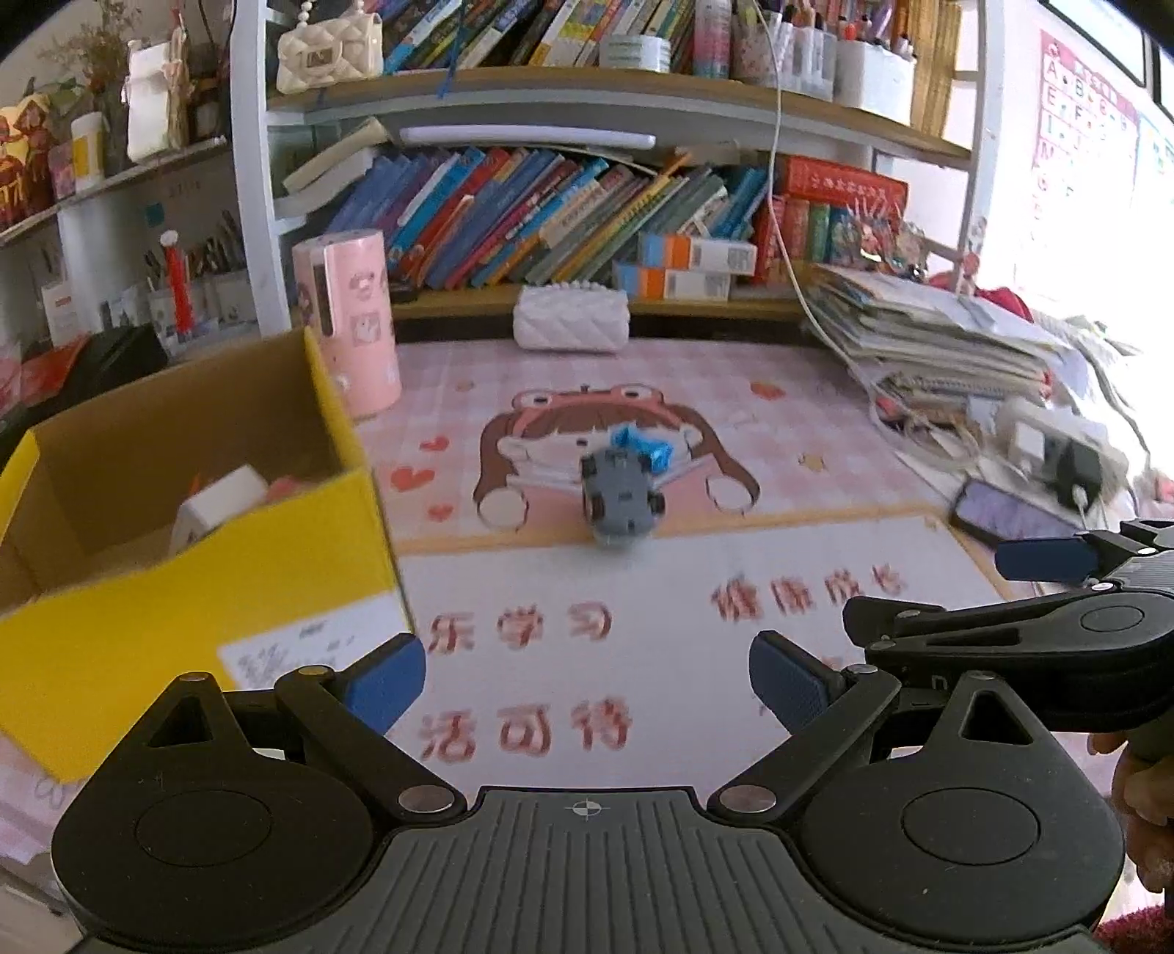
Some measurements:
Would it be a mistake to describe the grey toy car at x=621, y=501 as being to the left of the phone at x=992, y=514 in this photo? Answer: No.
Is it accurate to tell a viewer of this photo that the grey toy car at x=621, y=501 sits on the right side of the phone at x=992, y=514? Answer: No.
